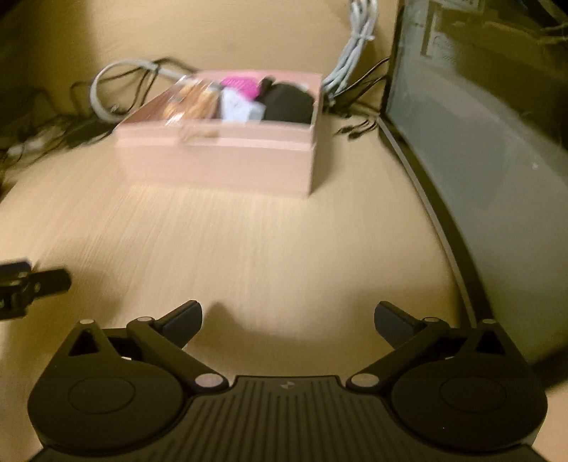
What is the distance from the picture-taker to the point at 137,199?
230 millimetres

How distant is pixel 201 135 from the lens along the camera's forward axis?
193mm

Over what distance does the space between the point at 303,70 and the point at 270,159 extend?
0.244 metres

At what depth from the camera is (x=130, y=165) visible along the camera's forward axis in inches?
8.86

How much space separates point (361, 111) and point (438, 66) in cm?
19.4

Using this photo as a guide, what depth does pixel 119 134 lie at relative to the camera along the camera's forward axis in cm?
19.8

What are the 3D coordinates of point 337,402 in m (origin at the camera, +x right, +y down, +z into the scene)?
(0.010, 0.034, 0.050)

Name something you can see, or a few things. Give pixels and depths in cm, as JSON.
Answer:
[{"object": "tabletop", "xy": [248, 248], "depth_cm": 19.4}, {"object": "dark panel", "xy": [479, 160], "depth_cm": 14.5}, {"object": "pink box", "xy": [220, 160], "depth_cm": 20.7}]

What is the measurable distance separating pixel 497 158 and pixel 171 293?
237mm

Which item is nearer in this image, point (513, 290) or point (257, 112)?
point (513, 290)

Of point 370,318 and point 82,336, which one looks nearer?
point 82,336

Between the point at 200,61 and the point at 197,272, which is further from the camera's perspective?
the point at 200,61

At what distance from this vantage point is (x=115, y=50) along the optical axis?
0.277 m

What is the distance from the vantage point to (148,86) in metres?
0.341

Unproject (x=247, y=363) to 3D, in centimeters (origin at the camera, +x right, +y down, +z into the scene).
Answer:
(-2.4, 6.7, 13.9)

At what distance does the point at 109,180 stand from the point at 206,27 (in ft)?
0.860

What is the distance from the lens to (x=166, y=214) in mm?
216

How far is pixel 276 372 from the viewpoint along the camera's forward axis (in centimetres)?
13.6
